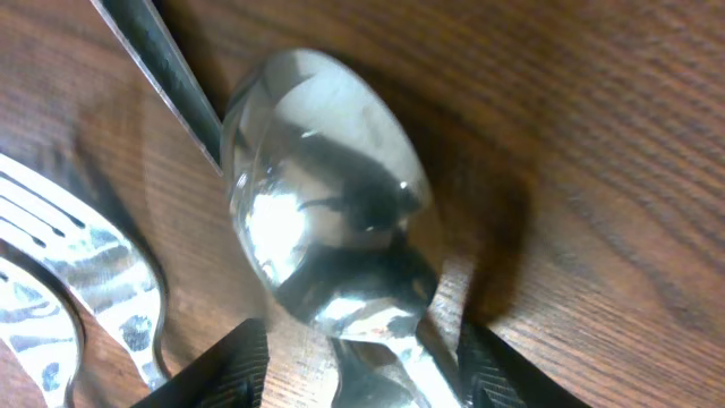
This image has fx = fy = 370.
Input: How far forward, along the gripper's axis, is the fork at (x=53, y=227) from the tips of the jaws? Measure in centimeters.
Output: 1.0 centimetres
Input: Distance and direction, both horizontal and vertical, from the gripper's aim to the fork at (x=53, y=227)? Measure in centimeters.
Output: 7.9 centimetres to the left, 2.6 centimetres up
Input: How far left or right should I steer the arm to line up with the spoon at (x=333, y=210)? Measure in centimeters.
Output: 0.5 centimetres to the left
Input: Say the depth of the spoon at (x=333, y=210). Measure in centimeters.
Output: 7.2 centimetres
